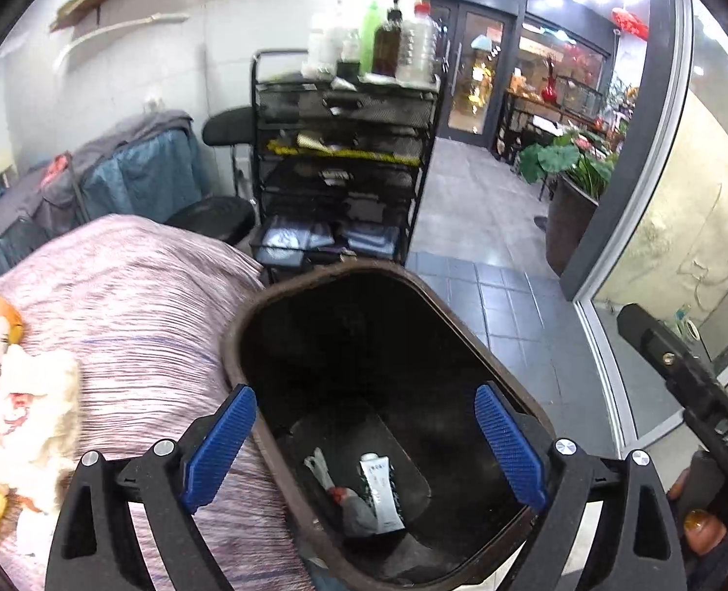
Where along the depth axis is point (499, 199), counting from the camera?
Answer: 228 centimeters
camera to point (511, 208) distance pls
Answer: 219 centimeters
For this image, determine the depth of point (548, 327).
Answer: 117 centimeters
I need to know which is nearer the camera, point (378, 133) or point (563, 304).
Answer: Point (378, 133)
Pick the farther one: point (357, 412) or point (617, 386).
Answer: Point (617, 386)
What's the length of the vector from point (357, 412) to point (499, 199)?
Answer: 237 centimeters
